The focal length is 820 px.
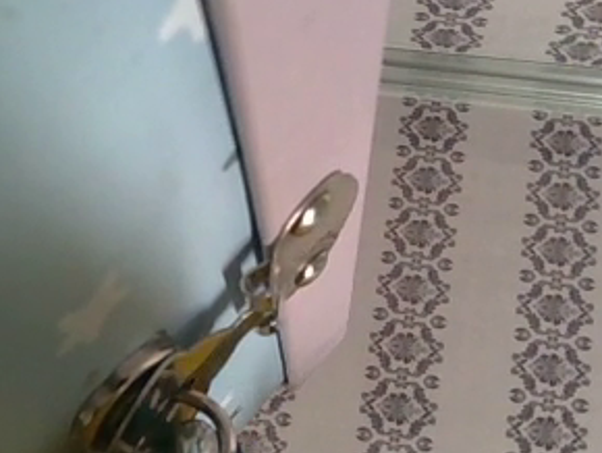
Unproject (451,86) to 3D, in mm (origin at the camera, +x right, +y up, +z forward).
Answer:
(157, 147, 896)

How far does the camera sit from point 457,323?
31.94 inches

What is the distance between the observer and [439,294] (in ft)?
2.700

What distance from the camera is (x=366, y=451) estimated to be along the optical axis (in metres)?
0.764

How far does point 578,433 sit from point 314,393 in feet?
0.792

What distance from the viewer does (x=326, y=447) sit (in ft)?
2.513

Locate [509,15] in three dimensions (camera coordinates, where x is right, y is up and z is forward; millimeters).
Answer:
(198, 202, 822)

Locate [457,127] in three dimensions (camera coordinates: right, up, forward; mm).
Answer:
(163, 103, 892)

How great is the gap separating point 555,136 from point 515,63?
0.086 meters

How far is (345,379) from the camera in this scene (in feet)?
2.597

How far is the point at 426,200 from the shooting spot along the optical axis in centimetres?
86.1

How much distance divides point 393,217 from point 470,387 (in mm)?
187

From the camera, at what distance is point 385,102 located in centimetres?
90.5

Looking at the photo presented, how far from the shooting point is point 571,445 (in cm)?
76.3

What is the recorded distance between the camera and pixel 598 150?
87.5cm
